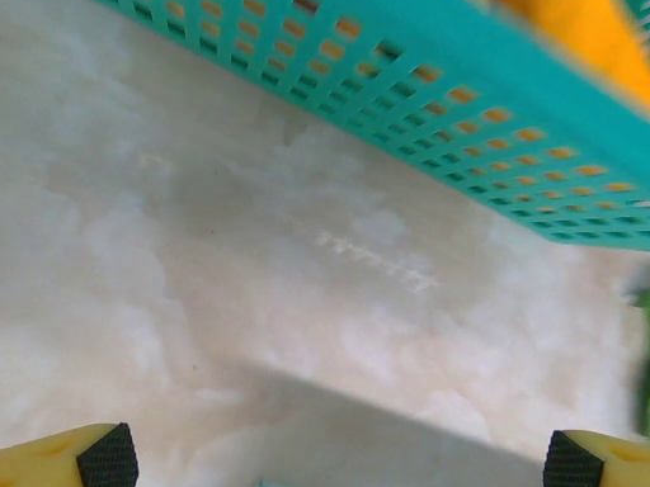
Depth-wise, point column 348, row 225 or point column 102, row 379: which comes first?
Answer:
Point column 102, row 379 is nearer the lens.
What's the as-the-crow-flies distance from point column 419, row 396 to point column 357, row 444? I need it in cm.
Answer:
Looks like 3.0cm.
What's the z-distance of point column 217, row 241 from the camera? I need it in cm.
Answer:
It's about 17.1cm away.
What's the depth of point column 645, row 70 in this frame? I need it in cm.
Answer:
Looks like 15.4cm.
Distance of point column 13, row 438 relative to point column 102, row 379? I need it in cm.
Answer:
2.7cm
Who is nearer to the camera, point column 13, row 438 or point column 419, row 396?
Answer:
Going with point column 13, row 438.
